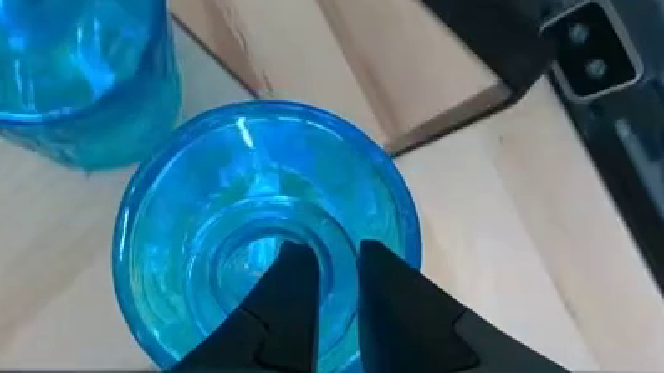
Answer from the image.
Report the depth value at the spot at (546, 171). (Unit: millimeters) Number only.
287
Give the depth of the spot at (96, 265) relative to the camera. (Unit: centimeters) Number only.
19.4
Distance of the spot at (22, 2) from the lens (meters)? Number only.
0.108
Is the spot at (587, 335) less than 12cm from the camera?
no
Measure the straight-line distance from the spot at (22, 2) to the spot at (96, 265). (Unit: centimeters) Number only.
11.2
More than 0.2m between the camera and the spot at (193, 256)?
no
